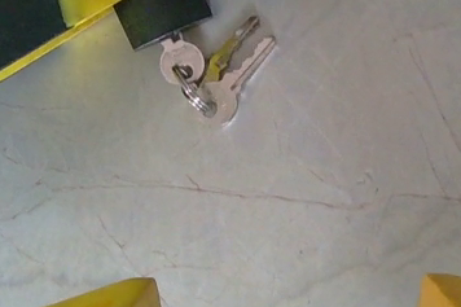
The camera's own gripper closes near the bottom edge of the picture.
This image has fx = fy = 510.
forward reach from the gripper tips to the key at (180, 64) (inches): 4
